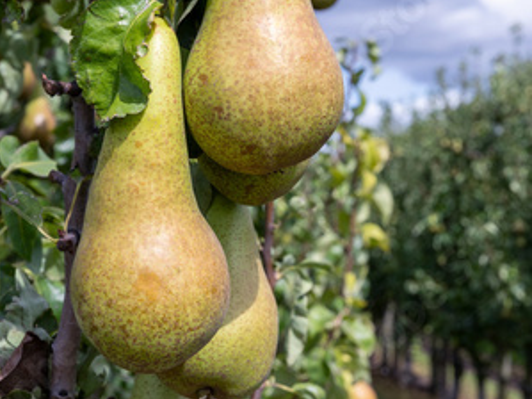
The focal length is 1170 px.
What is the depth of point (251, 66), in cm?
41.9
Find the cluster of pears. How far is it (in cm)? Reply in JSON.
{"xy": [194, 253], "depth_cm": 42.1}
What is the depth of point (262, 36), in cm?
42.3
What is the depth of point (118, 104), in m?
0.426
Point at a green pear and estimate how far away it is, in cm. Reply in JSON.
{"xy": [150, 234], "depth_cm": 41.7}
